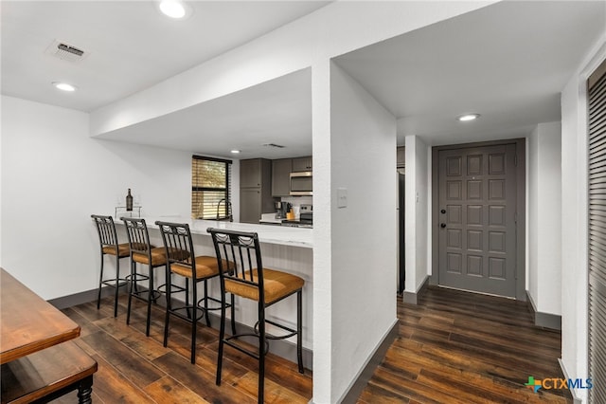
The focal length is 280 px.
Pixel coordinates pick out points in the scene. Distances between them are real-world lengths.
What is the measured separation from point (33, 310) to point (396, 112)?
9.17 ft

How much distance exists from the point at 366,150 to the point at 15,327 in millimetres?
2083

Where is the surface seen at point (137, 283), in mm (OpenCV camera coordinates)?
(-2168, 1062, 3662)

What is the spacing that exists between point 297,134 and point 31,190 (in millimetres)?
3015

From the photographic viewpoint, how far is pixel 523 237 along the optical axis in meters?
3.61

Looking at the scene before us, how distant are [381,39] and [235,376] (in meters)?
2.37

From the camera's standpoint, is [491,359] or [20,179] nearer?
[491,359]

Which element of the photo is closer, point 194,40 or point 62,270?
point 194,40

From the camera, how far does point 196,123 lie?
114 inches

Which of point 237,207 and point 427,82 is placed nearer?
point 427,82

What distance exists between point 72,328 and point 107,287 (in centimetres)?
309

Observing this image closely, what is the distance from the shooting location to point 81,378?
3.93 ft

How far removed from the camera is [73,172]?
336 centimetres

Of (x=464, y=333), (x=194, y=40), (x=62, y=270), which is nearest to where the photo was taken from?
(x=194, y=40)

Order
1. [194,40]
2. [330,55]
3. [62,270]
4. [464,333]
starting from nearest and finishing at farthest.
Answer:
[330,55]
[194,40]
[464,333]
[62,270]

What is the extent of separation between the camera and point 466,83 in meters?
1.92

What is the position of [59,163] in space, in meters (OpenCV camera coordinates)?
(-2.84, -0.45, 3.25)

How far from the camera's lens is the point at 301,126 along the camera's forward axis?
309 cm

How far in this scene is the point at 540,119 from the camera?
278 cm

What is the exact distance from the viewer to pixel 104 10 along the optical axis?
1.59 metres

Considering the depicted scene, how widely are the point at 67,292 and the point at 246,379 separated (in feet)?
9.04

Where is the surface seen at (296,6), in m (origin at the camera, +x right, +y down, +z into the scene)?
(-0.03, -1.09, 1.56)

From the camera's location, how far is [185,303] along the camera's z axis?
3.14 meters
